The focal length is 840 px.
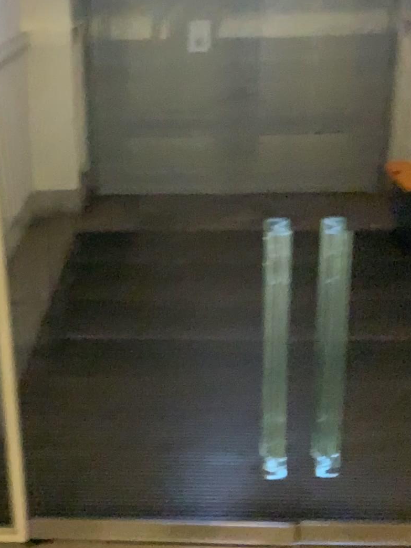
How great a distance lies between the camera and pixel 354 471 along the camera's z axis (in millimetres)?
4487

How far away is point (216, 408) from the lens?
5.03 meters

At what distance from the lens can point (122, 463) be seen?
14.8ft

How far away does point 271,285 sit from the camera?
3.51 meters

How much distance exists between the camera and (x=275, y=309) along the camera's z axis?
3604 millimetres
